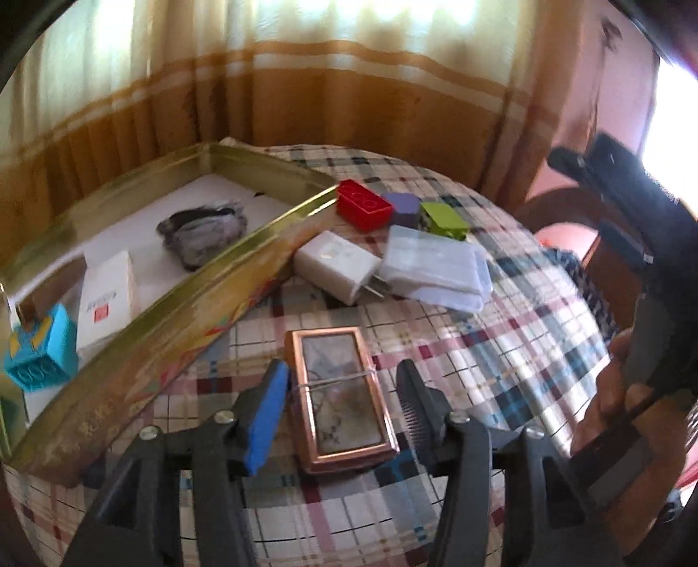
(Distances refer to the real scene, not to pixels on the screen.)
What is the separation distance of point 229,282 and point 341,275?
0.066m

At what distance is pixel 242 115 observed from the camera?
45.2cm

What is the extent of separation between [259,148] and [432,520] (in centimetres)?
42.4

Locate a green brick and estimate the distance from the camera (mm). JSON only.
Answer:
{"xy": [443, 218], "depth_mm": 200}

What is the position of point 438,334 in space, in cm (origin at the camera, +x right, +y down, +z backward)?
(6.2, 2.3, -16.2)

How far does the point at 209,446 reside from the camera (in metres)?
0.061

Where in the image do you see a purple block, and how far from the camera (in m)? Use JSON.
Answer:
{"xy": [404, 210], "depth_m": 0.223}

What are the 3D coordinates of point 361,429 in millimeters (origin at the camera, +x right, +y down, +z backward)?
(8, 52, -96)

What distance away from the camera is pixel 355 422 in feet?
0.323

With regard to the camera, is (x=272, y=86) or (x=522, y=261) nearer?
(x=522, y=261)

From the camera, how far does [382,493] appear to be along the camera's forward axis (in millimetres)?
98

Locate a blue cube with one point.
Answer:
(42, 353)

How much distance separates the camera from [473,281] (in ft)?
0.544

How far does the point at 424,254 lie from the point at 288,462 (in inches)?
5.98

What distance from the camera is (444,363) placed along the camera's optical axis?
0.148 meters

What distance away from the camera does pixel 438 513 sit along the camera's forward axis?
3.54 inches

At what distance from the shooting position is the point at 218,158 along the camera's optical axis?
9.47 inches

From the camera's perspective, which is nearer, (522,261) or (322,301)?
(322,301)

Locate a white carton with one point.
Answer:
(109, 299)

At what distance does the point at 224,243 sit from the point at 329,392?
0.122m

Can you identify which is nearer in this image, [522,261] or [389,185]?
[522,261]
